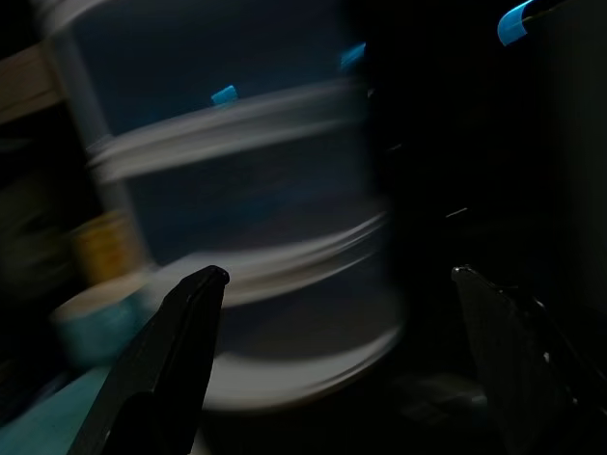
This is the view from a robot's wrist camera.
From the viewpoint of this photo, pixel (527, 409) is 73 millimeters away.
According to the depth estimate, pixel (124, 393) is 65 millimeters from the camera.
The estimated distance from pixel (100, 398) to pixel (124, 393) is 4 millimeters.
